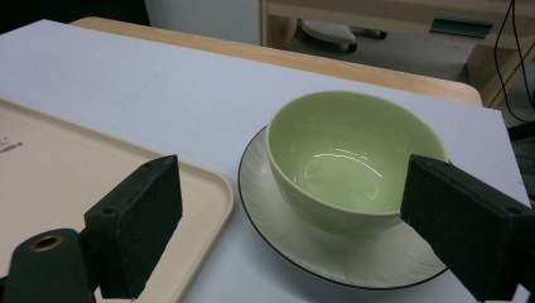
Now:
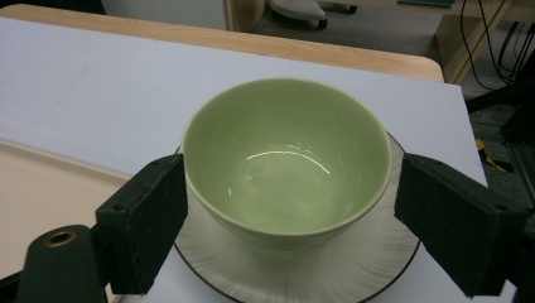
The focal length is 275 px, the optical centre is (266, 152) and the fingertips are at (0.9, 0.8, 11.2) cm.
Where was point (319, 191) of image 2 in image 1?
[372, 191]
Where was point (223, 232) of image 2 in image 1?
[288, 216]
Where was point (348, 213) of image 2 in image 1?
[390, 208]
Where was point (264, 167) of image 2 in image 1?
[322, 167]
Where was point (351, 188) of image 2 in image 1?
[399, 191]
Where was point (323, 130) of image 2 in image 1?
[379, 139]
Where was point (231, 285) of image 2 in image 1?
[300, 261]
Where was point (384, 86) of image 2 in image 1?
[426, 107]
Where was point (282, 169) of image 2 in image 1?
[338, 170]
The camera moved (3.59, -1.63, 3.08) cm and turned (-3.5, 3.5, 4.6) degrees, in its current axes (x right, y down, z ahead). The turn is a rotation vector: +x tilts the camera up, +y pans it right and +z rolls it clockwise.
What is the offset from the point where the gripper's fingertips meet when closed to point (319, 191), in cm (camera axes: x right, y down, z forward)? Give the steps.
Same point in image 1: (372, 191)
Lens distortion: small
Without the rotation = (372, 191) rotated by (3.5, -3.5, -4.6) degrees = (355, 166)
Shift in x = 355 - 319 = 36 px
Pixels from centre = 355 - 266 = 89 px
Depth = (focal length × move right - pixels from centre × move ahead) / shift = (275 × 3.59 - 89 × 3.08) / 36 = (987.25 - 274.12) / 36 = 713.13 / 36 = 19.8 cm
Right of the camera = (x - centre x) × depth / focal length = (319 - 266) × 19.8 / 275 = 3.8 cm
Down from the camera = (y - centre y) × depth / focal length = (191 - 152) × 19.8 / 275 = 2.8 cm
Offset = (right, down, depth) - fingertips = (3.8, 2.8, 19.8) - (0.9, 0.8, 11.2) = (2.9, 2.0, 8.6) cm
Would closing now pinch that exact spot? no
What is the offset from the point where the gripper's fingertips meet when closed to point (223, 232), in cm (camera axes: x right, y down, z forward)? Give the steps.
Same point in image 1: (288, 216)
Lens distortion: small
Without the rotation = (288, 216) rotated by (3.5, -3.5, -4.6) degrees = (275, 197)
Shift in x = 275 - 223 = 52 px
Pixels from centre = 275 - 266 = 9 px
Depth = (focal length × move right - pixels from centre × move ahead) / shift = (275 × 3.59 - 9 × 3.08) / 52 = (987.25 - 27.72) / 52 = 959.53 / 52 = 18.5 cm
Right of the camera = (x - centre x) × depth / focal length = (223 - 266) × 18.5 / 275 = -2.9 cm
Down from the camera = (y - centre y) × depth / focal length = (232 - 152) × 18.5 / 275 = 5.4 cm
Offset = (right, down, depth) - fingertips = (-2.9, 5.4, 18.5) - (0.9, 0.8, 11.2) = (-3.8, 4.6, 7.3) cm
Would closing now pinch that exact spot? no
